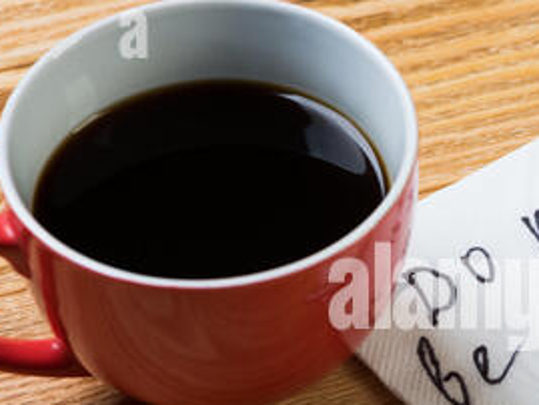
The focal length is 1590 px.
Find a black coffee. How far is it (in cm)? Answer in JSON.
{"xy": [211, 181], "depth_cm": 36.7}
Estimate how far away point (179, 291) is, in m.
0.322
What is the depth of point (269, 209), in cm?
36.2
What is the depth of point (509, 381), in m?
0.388
